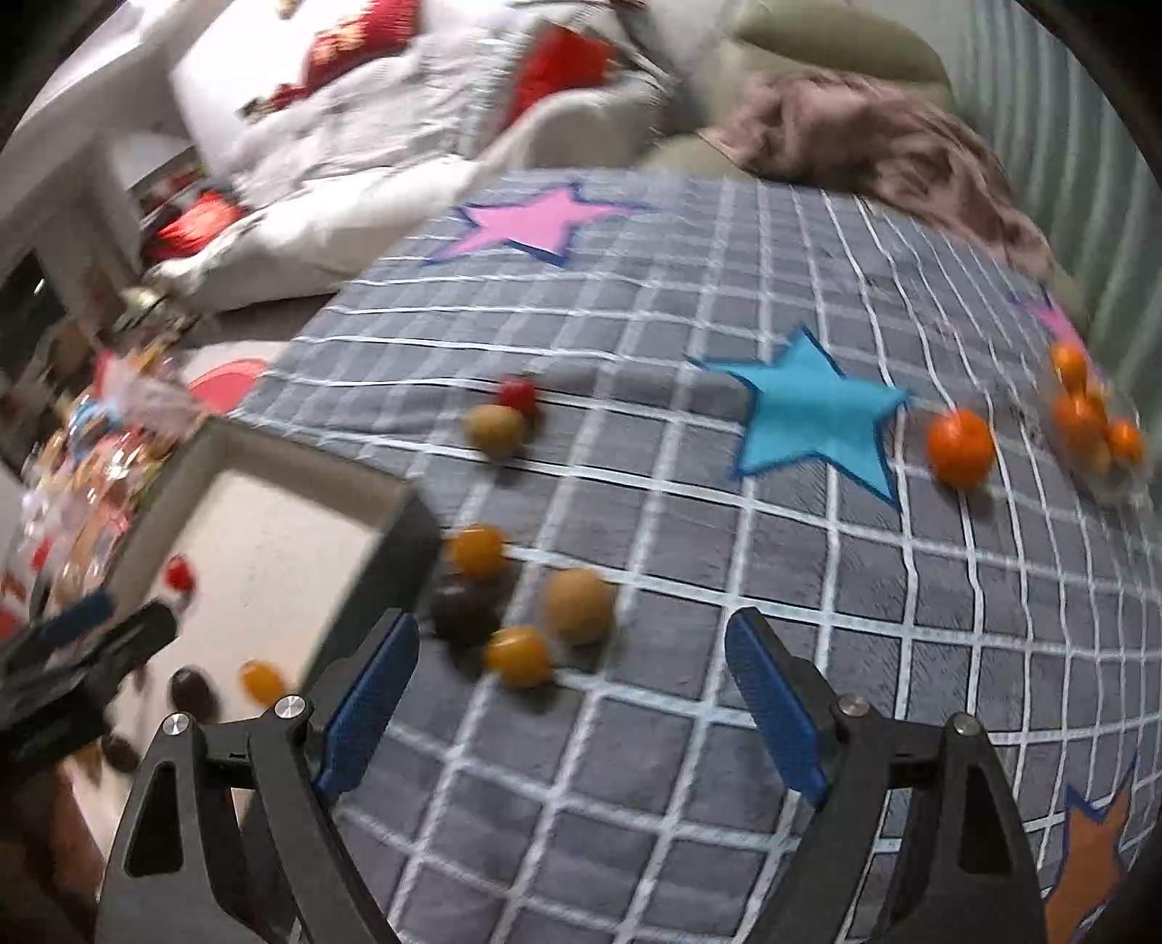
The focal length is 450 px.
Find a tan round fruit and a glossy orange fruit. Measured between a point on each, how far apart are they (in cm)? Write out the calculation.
Tan round fruit: pixel (579, 601), depth ≈ 14.7 cm
Glossy orange fruit: pixel (518, 650), depth ≈ 14.2 cm
Offset in the image plane ≈ 2.6 cm
Depth offset = 14.7 - 14.2 = 0.5 cm
Total distance = √(offset in the image plane² + depth offset²) = √(2.6² + 0.5²) = 2.6 cm
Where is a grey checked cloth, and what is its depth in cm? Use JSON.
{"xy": [623, 807], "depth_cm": 12.2}
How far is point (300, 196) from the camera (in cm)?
122.5
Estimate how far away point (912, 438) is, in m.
0.179
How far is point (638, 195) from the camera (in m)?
0.386
